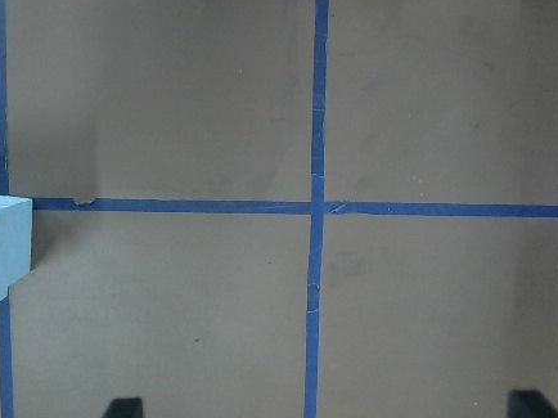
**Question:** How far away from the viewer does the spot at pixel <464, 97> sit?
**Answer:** 0.463 m.

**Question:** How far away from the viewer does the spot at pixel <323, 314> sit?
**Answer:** 0.486 m.

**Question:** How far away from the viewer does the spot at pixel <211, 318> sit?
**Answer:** 0.483 m.

